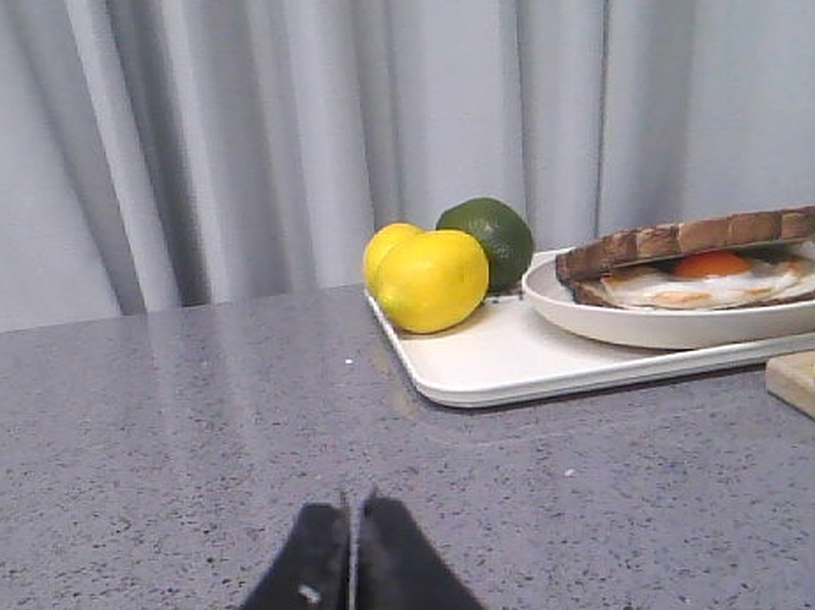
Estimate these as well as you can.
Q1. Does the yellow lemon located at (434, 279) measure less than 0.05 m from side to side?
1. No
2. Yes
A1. 1

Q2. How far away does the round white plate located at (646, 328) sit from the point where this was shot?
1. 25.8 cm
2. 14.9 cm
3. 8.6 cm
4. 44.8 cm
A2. 4

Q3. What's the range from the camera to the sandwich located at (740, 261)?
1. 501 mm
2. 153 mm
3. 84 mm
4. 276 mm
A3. 1

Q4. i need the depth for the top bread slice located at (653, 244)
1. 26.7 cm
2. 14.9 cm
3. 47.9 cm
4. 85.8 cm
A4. 3

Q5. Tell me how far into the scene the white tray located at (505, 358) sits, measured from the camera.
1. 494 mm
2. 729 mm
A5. 1

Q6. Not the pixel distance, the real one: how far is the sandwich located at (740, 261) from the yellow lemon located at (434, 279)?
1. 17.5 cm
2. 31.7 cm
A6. 1

